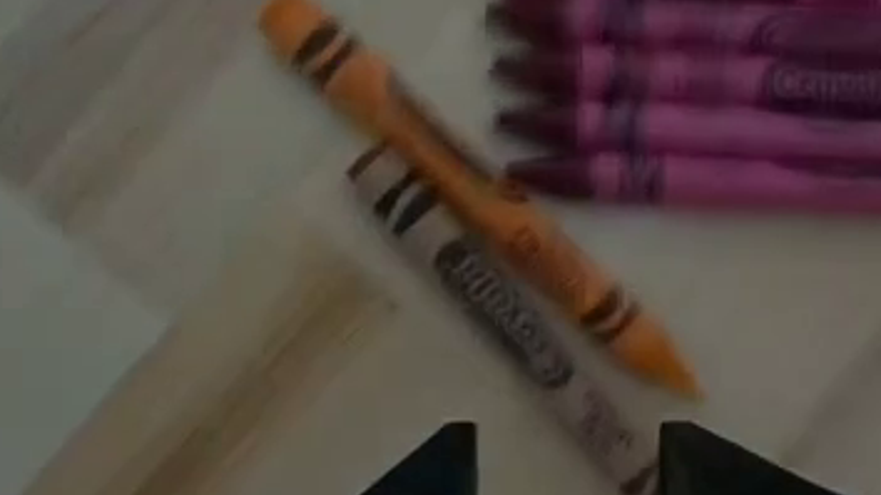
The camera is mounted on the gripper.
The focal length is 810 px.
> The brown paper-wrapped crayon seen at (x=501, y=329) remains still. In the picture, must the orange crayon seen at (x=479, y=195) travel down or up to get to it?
down
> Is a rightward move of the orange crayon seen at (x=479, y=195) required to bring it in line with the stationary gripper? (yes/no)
yes
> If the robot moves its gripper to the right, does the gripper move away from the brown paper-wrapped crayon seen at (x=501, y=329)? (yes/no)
yes
